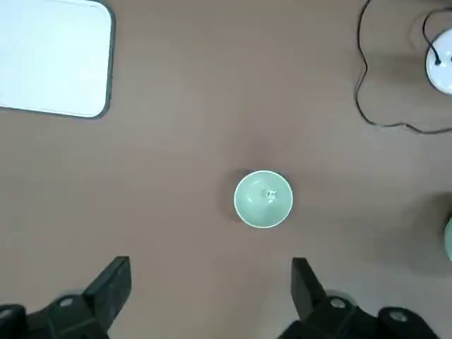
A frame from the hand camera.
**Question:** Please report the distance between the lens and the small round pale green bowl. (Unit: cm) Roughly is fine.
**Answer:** 60 centimeters

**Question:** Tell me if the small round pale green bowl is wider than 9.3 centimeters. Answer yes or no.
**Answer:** yes

